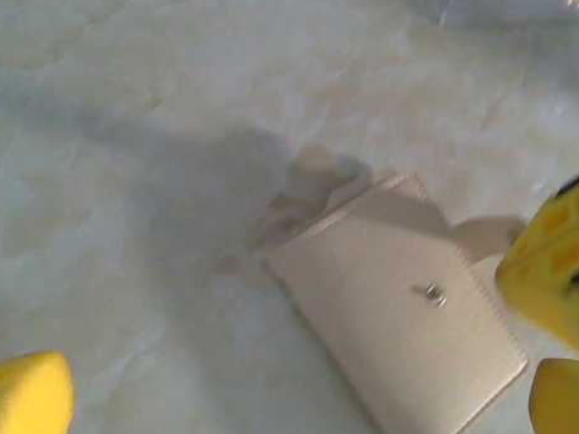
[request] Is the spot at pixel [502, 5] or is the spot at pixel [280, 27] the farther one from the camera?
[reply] The spot at pixel [502, 5].
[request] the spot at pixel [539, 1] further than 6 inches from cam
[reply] Yes.
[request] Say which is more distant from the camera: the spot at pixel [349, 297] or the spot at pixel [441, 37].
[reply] The spot at pixel [441, 37].
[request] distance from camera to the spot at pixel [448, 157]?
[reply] 9.8 inches.
